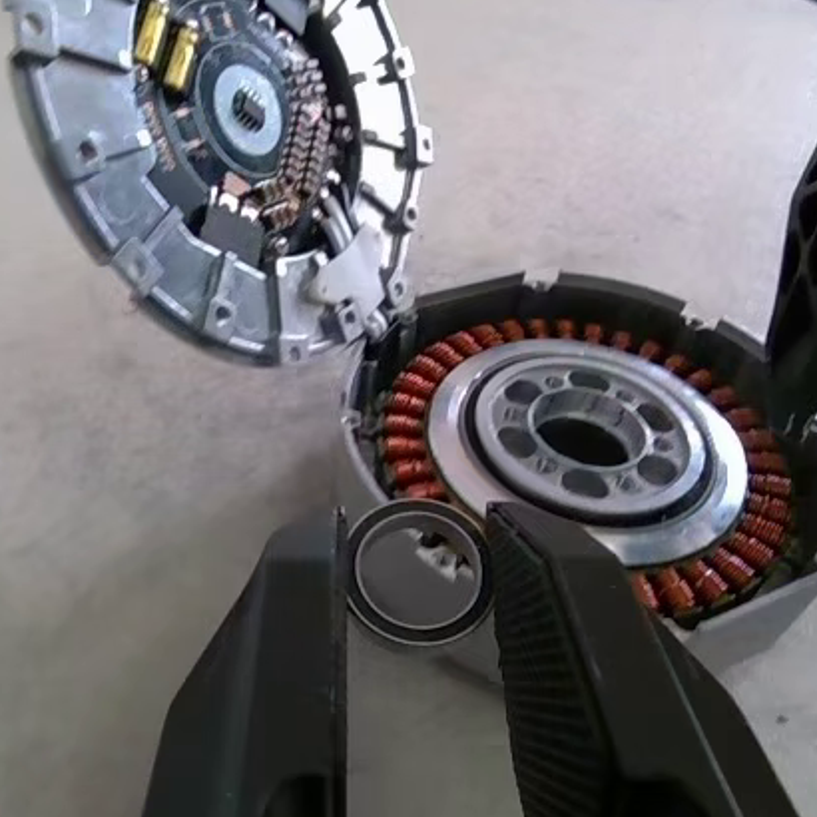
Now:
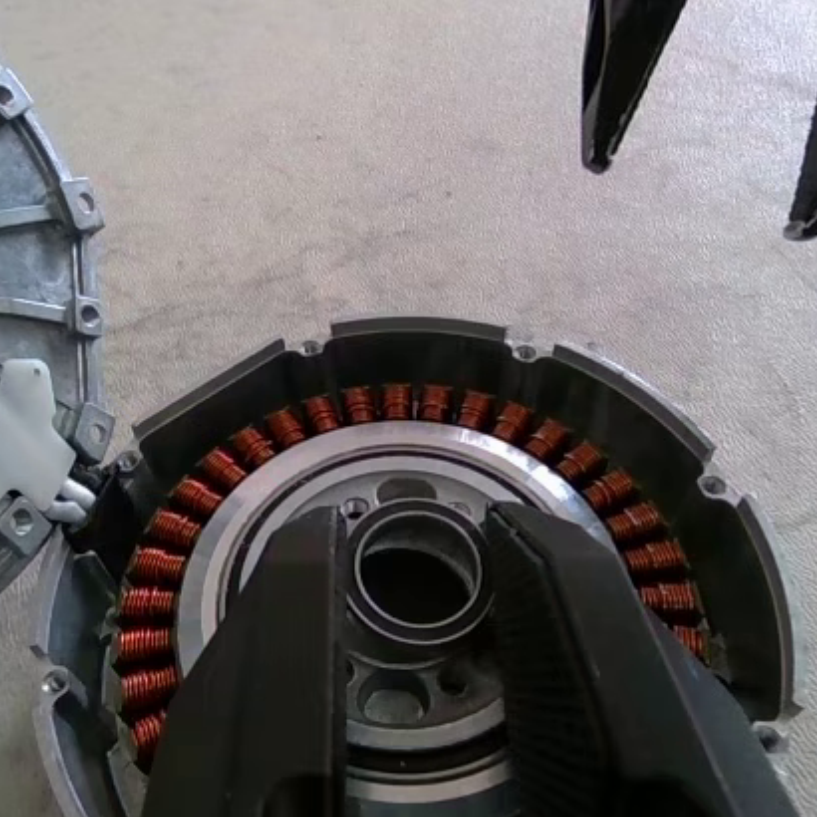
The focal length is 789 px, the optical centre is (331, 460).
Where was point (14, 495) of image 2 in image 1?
[348, 302]
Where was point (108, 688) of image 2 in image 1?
[370, 446]
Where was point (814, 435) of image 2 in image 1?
out of view
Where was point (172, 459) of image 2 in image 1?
[431, 328]
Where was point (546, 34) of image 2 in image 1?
[736, 148]
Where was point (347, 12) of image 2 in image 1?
[575, 99]
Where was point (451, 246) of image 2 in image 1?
[632, 274]
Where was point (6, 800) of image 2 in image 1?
[256, 527]
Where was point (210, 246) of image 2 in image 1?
[443, 233]
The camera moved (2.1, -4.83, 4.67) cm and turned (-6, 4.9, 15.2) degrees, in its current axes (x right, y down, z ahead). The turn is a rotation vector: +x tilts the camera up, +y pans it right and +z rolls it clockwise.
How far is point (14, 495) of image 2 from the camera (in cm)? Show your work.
In image 1: (348, 302)
Lens distortion: small
With the camera's turn undone = (348, 302) rotated by (6, -4.9, -15.2) degrees = (226, 224)
Parallax in y = 224 - 495 = -271 px
Pixels from centre = 224 - 460 = -236 px
Depth = (focal length · move down - pixels from centre · move ahead) / parallax = (789 · (-4.83) - (-236) · 4.67) / (-271) = (-3810.87 - (-1102.12)) / (-271) = -2708.75 / (-271) = 10.0 cm
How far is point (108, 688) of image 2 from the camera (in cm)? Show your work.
In image 1: (370, 446)
Lens distortion: small
With the camera's turn undone = (370, 446) rotated by (6, -4.9, -15.2) degrees = (287, 363)
Parallax in y = 363 - 688 = -325 px
Pixels from centre = 363 - 460 = -97 px
Depth = (focal length · move down - pixels from centre · move ahead) / parallax = (789 · (-4.83) - (-97) · 4.67) / (-325) = (-3810.87 - (-452.99)) / (-325) = -3357.88 / (-325) = 10.3 cm
